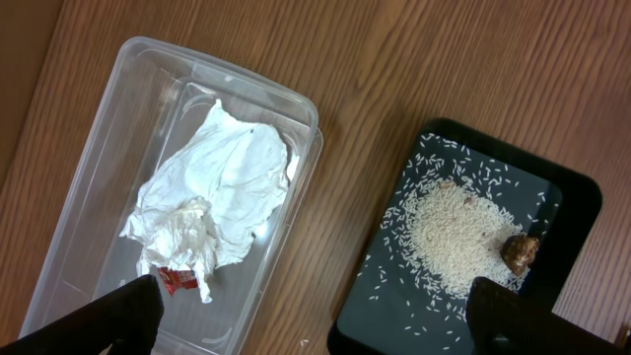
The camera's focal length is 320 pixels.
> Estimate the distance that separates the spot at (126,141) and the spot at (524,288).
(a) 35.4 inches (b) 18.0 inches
(b)
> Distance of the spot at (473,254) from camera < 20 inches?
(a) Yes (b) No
(a)
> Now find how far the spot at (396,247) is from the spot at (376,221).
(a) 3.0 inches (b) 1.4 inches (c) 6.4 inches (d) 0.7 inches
(b)
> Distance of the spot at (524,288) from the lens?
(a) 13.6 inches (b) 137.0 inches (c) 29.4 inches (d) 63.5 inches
(a)
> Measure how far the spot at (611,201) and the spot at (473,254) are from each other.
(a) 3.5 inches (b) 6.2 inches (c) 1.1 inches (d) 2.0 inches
(b)
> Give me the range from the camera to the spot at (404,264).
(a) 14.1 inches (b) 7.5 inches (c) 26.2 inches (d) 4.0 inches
(a)
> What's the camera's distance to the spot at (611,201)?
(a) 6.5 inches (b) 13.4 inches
(b)
